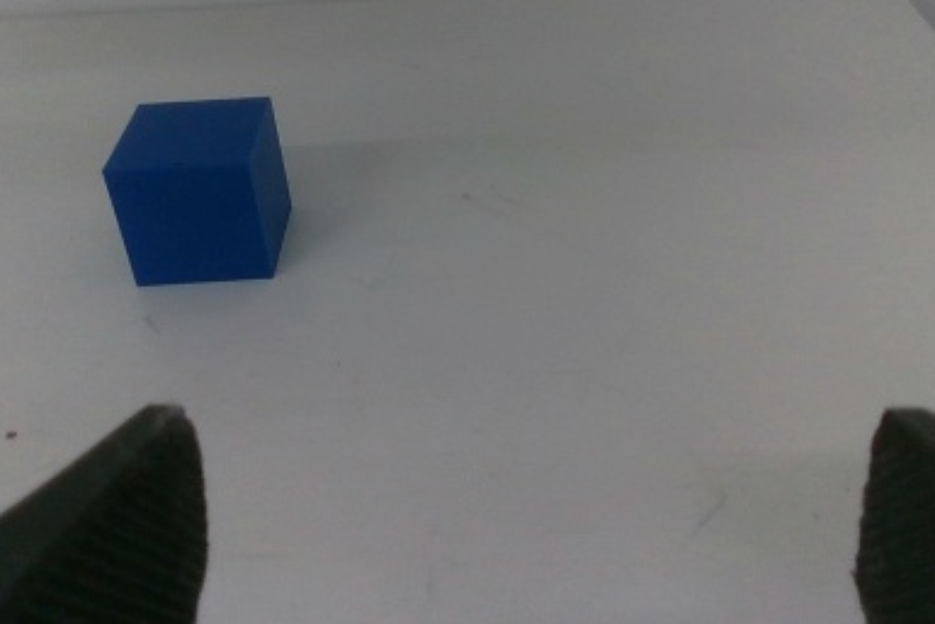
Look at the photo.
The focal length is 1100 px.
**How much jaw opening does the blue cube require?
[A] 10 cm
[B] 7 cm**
[B] 7 cm

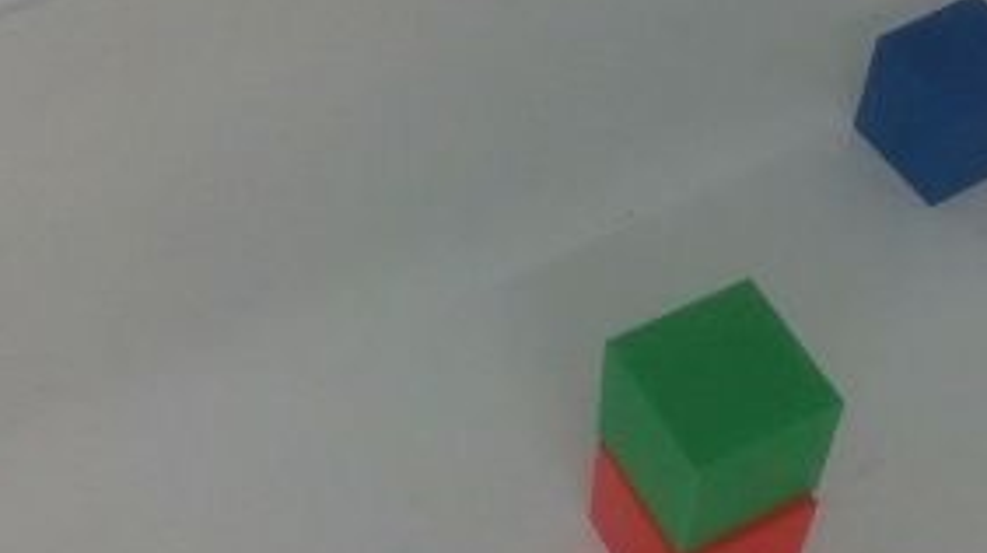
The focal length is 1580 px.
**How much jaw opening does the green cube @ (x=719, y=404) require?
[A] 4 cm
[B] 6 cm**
[B] 6 cm

